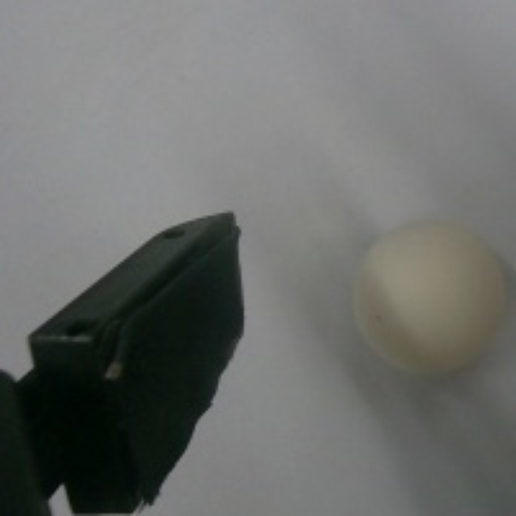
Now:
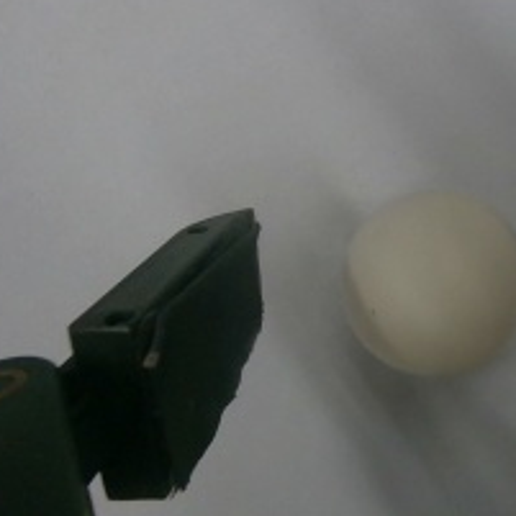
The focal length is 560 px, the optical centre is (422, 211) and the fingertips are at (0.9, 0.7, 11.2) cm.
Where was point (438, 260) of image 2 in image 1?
[431, 273]
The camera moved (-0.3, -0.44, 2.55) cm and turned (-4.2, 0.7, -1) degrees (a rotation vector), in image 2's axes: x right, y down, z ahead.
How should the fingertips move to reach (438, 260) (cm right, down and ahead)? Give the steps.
In image 1: (431, 273)
Lens distortion: small
Without the rotation = (431, 273) rotated by (4.2, -0.7, 1) degrees = (423, 232)
Shift in y = 232 - 260 = -28 px
Pixels from centre = 232 - 211 = 21 px
Depth = (focal length * move down - pixels from centre * move ahead) / shift = (560 * (-0.44) - 21 * 2.55) / (-28) = (-246.4 - 53.55) / (-28) = -299.95 / (-28) = 10.7 cm
Right of the camera = (x - centre x) * depth / focal length = (438 - 422) * 10.7 / 560 = 0.3 cm
Down from the camera = (y - centre y) * depth / focal length = (260 - 211) * 10.7 / 560 = 0.9 cm
Offset = (right, down, depth) - fingertips = (0.3, 0.9, 10.7) - (0.9, 0.7, 11.2) = (-0.6, 0.2, -0.5) cm
Between the fingers? yes
